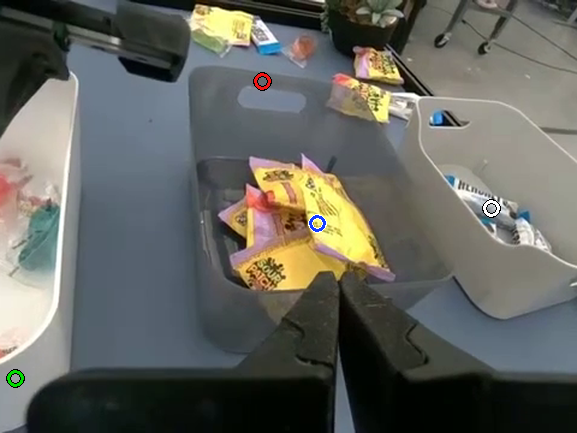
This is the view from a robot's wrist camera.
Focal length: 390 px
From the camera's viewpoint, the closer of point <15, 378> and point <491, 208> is point <15, 378>.
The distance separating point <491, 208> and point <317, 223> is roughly 22.1 centimeters.
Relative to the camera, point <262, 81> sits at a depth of 30.3 centimeters.
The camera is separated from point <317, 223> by 22.8 centimeters.
